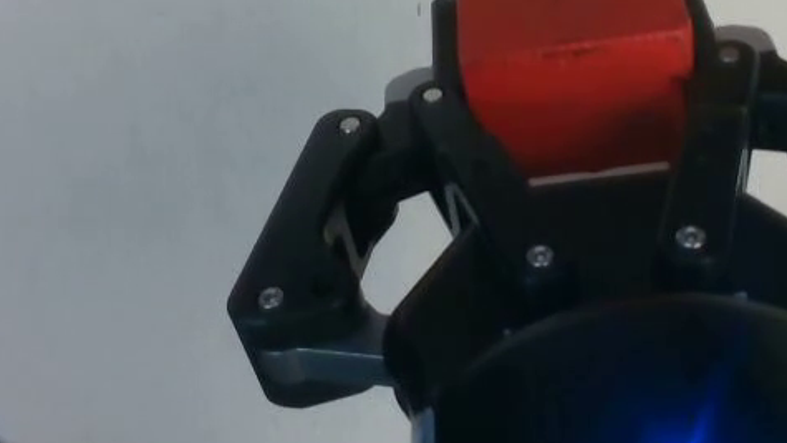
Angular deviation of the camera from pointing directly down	40 degrees
